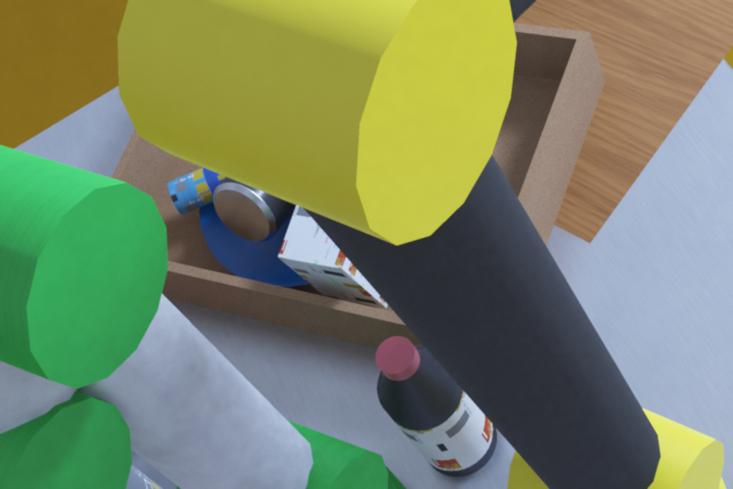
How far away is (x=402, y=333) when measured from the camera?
1237 mm

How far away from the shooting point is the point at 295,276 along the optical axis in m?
1.34

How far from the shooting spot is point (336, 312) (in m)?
1.25

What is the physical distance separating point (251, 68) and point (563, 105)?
2.508 feet

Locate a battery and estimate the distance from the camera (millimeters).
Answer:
(194, 189), 1380 millimeters

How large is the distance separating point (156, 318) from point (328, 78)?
1.219ft

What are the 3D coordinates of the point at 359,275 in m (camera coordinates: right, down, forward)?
(-0.006, 0.026, 1.239)

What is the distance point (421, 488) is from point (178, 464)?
0.32 metres

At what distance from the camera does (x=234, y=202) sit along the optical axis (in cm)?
130.7

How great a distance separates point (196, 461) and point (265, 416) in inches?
2.57

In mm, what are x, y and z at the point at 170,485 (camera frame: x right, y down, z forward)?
(-171, 210, 1304)

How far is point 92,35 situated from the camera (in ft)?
8.84

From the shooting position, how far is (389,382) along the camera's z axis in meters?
1.11

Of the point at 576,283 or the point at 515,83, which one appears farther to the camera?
the point at 515,83

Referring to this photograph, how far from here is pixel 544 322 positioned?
746mm

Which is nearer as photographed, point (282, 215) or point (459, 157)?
point (459, 157)

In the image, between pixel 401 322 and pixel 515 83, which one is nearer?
pixel 401 322

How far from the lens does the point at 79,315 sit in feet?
2.50
